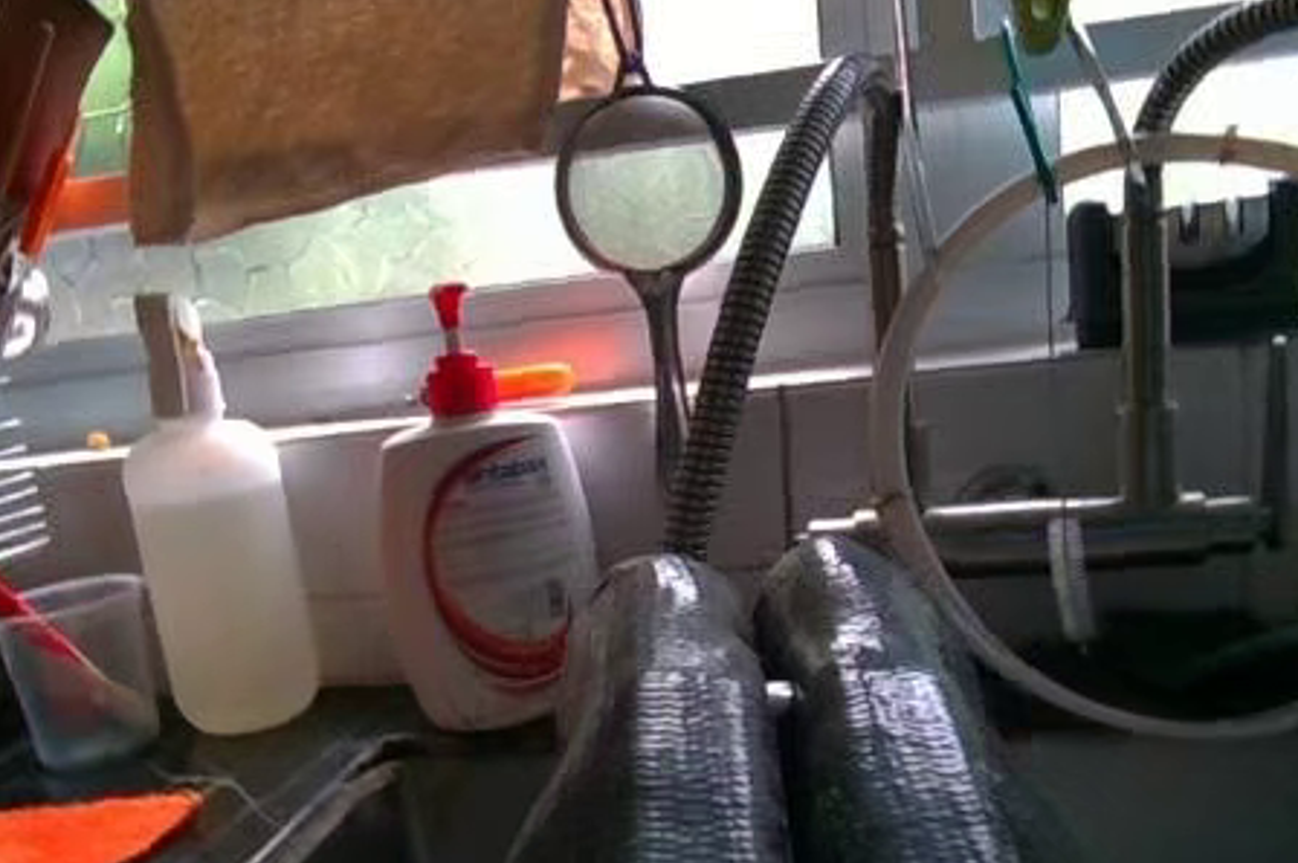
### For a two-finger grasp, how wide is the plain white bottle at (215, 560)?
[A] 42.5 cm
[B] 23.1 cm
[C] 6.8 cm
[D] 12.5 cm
C

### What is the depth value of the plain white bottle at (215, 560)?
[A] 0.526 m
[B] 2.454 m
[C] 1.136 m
A

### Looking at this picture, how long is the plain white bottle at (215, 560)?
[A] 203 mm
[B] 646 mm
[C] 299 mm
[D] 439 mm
A

